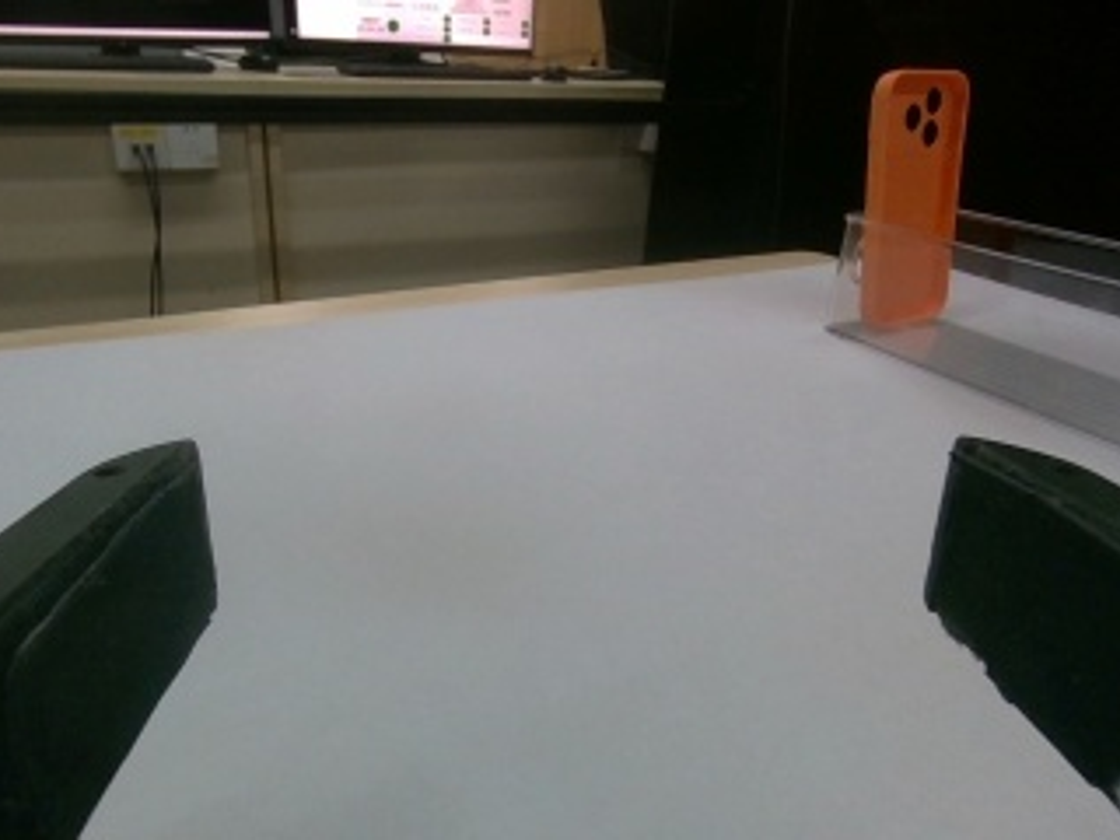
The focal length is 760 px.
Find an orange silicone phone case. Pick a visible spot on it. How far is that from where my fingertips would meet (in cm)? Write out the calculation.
Where the fingertips would meet: pixel (559, 470), depth ≈ 11.4 cm
Orange silicone phone case: pixel (918, 106), depth ≈ 46.1 cm
Forward = object depth - fingertip depth = 46.1 - 11.4 = 34.7 cm
Right of the fingertips ≈ 24.9 cm
Down from the fingertips ≈ -19.9 cm
Straight-line distance = sqrt(forward^2 + right^2 + down^2) = sqrt(34.7^2 + 24.9^2 + (-19.9)^2) = 47.1 cm
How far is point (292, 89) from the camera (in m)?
1.312
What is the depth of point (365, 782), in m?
0.183
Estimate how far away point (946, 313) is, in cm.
41.7
